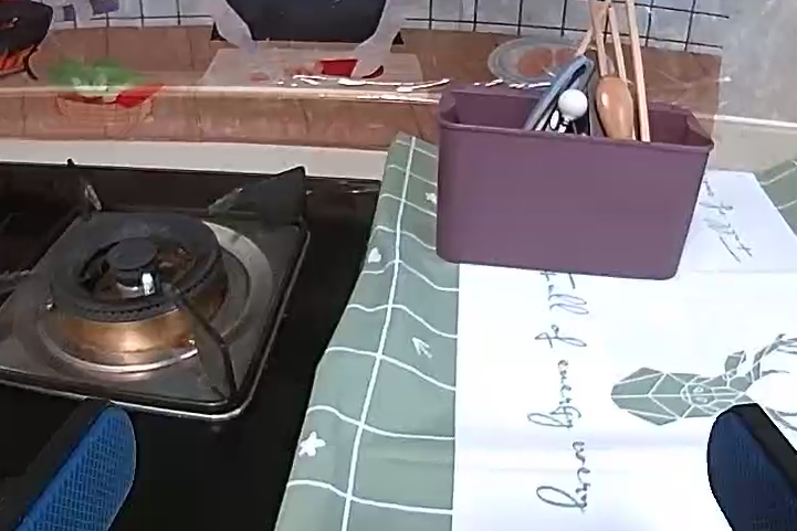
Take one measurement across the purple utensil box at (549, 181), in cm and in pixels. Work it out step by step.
Real span: about 18.0 cm
Edge pixels: (437, 170), (697, 196)
Span in pixels = sqrt((697 - 437)^2 + (196 - 170)^2) = 261 px
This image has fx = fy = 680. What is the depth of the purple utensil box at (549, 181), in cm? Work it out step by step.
Depth = focal length * real span / span in pixels = 680 * 18.0 / 261 = 46.9 cm
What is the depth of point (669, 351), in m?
0.405
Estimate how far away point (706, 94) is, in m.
0.612
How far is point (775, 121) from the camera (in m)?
0.621
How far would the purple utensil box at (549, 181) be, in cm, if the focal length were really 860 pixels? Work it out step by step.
Depth = focal length * real span / span in pixels = 860 * 18.0 / 261 = 59.3 cm
